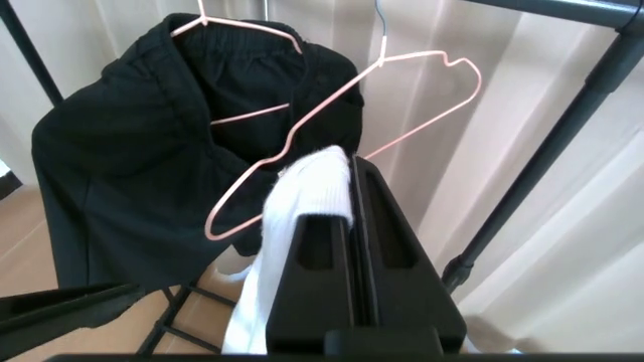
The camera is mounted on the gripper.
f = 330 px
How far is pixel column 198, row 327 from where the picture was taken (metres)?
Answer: It's about 1.173 m away.
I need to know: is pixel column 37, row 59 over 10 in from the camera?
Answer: yes
